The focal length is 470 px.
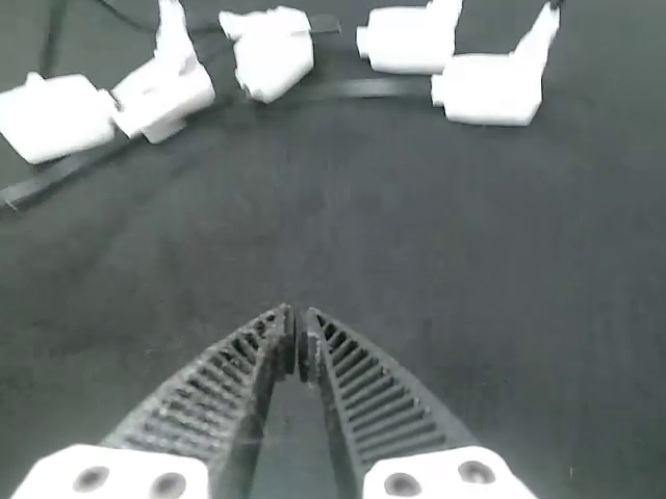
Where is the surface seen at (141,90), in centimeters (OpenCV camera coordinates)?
(-10.0, -8.2, 25.7)

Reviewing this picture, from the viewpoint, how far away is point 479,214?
0.23 metres

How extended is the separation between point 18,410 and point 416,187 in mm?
205

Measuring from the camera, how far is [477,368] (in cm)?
19.6

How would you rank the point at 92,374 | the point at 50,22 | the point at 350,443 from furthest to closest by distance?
the point at 50,22, the point at 92,374, the point at 350,443

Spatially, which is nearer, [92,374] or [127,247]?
[92,374]

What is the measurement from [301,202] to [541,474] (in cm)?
15.5

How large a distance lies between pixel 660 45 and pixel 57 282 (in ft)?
1.18

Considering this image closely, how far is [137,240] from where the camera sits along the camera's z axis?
0.766ft

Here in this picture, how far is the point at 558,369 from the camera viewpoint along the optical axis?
19.4 cm

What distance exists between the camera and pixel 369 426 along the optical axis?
0.09 metres

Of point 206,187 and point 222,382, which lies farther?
point 206,187

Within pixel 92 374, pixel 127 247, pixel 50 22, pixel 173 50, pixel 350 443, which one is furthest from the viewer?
pixel 50 22

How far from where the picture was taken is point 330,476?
0.590 ft

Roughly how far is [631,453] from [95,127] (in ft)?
0.94

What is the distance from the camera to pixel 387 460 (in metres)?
0.08

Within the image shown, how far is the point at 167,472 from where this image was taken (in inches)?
2.89

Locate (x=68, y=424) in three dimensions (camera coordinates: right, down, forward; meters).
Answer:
(-0.105, 0.074, 0.193)

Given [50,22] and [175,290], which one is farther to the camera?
[50,22]

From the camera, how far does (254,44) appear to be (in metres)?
0.26

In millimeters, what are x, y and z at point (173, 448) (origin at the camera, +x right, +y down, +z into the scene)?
(-26, 36, 82)

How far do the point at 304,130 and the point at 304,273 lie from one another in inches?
3.47

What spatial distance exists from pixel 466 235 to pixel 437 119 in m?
0.07
